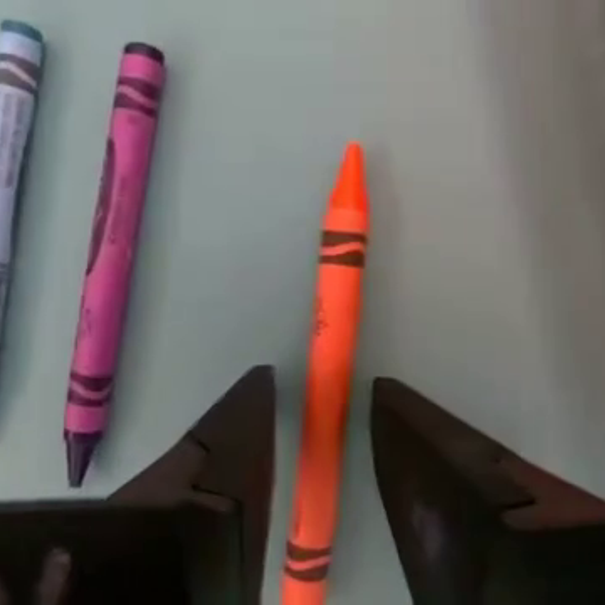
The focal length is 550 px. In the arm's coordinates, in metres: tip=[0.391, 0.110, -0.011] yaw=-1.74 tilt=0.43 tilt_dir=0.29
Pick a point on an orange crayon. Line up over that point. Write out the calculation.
Orange crayon: at (328, 320)
Spot straight below the gripper: (340, 399)
Error right in the image: about -0.001 m
Error up in the image: about 0.016 m
Image right, in the arm's axes = (cos(yaw), sin(yaw)) = (cos(-1.74), sin(-1.74)) = (-0.168, -0.986)
Image up, in the arm's axes = (-sin(yaw), cos(yaw)) = (0.986, -0.168)
Move = error right * image right + error up * image up = -0.001 * (-0.168, -0.986) + 0.016 * (0.986, -0.168) = (0.016, -0.002) m
New position = tip + move = (0.391, 0.110) + (0.016, -0.002) = (0.407, 0.108) m
Distance to move = sqrt(0.016^2 + (-0.002)^2) = 0.016 m
Lined up before moving (within 0.02 m)? 0.016 < 0.02, so yes
